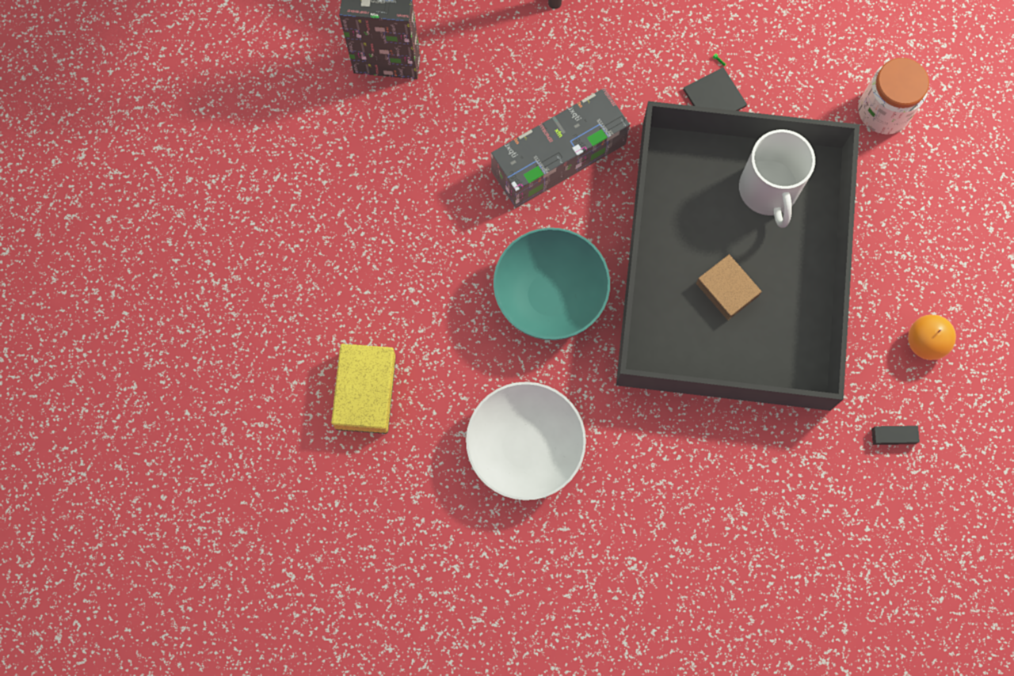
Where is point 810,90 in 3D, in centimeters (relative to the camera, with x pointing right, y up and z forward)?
(44.9, 36.7, 199.0)

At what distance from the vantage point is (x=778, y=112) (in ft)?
6.500

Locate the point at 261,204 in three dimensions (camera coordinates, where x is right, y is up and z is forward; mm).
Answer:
(-356, 193, 1945)

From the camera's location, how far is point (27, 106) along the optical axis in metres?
1.984

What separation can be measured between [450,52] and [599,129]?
27.5 centimetres

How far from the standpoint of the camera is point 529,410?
1860mm

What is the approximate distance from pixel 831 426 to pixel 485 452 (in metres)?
0.481

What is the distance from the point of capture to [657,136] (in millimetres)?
1969

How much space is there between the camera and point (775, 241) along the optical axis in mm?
1928

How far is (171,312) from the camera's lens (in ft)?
6.247

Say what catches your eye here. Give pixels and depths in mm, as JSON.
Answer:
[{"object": "jar", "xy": [893, 96], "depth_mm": 1877}, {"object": "tile", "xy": [715, 92], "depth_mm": 1980}]

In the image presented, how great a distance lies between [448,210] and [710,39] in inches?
18.69

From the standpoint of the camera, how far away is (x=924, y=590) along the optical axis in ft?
5.922

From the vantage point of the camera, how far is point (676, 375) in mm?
1803

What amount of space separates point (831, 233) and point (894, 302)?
13.3 centimetres
